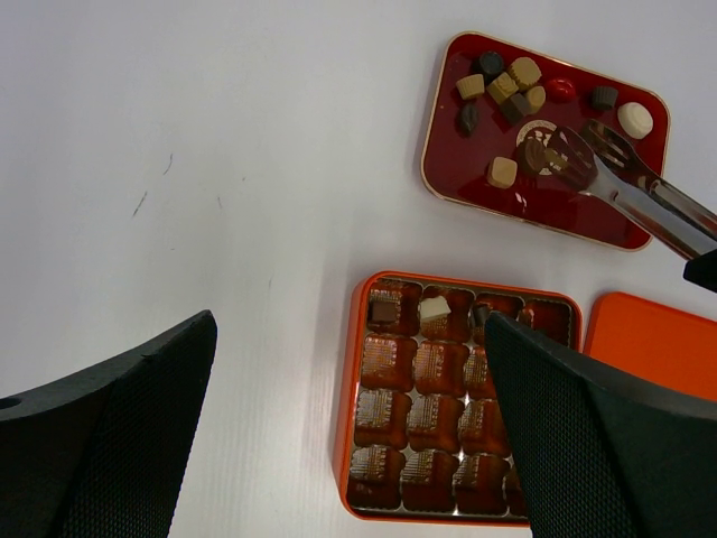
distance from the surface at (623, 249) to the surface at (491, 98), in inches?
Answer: 7.6 inches
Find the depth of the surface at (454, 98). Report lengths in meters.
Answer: 0.413 meters
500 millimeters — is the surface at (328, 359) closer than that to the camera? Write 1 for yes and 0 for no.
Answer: 1
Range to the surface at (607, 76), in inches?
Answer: 16.9 inches
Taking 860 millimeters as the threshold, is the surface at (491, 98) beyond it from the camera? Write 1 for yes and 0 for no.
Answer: 0
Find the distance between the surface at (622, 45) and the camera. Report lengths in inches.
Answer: 17.7 inches
